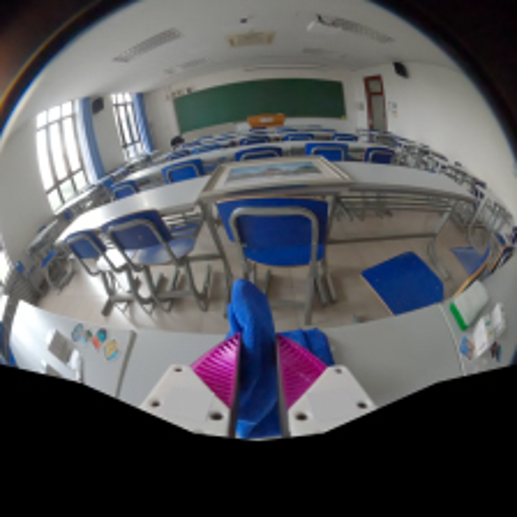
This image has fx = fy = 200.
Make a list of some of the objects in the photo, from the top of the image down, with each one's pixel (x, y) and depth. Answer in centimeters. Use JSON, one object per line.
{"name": "green chalkboard", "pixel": [294, 98], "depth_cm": 477.8}
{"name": "blue curtain", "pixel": [139, 109], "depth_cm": 417.9}
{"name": "blue chair", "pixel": [266, 151], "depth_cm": 143.3}
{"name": "blue chair", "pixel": [331, 151], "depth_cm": 145.8}
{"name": "blue chair", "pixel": [375, 155], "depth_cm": 142.6}
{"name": "framed picture", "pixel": [280, 171], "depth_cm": 89.9}
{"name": "blue chair", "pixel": [130, 188], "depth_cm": 149.2}
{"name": "blue chair", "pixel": [268, 231], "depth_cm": 72.1}
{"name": "blue chair", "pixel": [141, 238], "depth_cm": 84.2}
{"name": "blue chair", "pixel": [402, 282], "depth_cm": 72.3}
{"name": "colorful sticker", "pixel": [111, 349], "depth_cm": 29.0}

